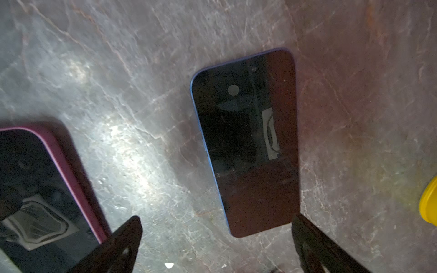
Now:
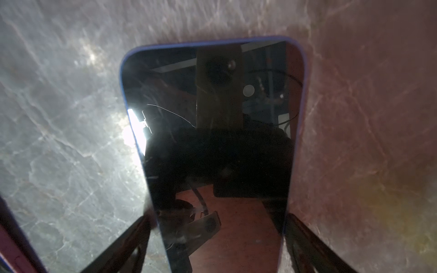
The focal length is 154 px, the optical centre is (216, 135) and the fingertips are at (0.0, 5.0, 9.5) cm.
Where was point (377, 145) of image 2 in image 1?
[343, 108]
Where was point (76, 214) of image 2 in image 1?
[145, 186]
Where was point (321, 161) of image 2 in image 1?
[311, 122]
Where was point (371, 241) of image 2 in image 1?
[349, 177]
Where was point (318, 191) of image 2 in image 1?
[312, 144]
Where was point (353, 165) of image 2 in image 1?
[330, 123]
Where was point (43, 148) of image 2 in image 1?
[126, 136]
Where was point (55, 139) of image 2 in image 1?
[136, 128]
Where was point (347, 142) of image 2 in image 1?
[325, 108]
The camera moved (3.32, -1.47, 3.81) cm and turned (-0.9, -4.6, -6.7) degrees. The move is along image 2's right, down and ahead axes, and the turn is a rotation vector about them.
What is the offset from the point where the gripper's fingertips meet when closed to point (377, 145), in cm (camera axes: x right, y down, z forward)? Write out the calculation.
Match in image 1: (343, 108)
Lens distortion: small, but non-square pixels can throw off triangulation
Estimated depth ≈ 7.9 cm
Right of the camera = (x − centre x) × depth / focal length = (377 − 216) × 7.9 / 154 = 8.3 cm
Down from the camera = (y − centre y) × depth / focal length = (145 − 135) × 7.9 / 154 = 0.5 cm
Offset = (right, down, depth) − fingertips = (8.3, 0.5, 7.9) − (0.0, 5.0, 9.5) = (8.3, -4.5, -1.6) cm
Would closing now pinch that exact spot? no
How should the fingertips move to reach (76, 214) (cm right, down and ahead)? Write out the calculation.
Match in image 1: (145, 186)
Lens distortion: small
Corrected for the turn = (145, 186) rotated by (0.9, 4.6, 6.7) degrees = (155, 174)
Disparity in x = 155 − 76 = 79 px
Pixels from centre = 155 − 216 = -61 px
Depth = (focal length × move right − pixels from centre × move ahead) / disparity = (154 × 3.32 − (-61) × 3.81) / 79 = (511.28 − (-232.41)) / 79 = 743.69 / 79 = 9.4 cm
Right of the camera ≈ -8.7 cm
Down from the camera ≈ 4.6 cm
Offset = (right, down, depth) − fingertips = (-8.7, 4.6, 9.4) − (0.0, 5.0, 9.5) = (-8.7, -0.4, -0.1) cm
Would closing now pinch that exact spot? no
